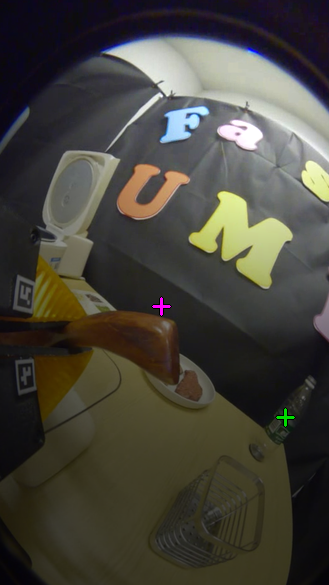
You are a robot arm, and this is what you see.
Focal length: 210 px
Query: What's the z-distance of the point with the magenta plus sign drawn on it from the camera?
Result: Somewhere near 0.736 metres.
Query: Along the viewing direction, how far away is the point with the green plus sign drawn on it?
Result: Around 0.275 metres.
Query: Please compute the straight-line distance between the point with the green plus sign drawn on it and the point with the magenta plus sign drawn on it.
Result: About 0.582 metres apart.
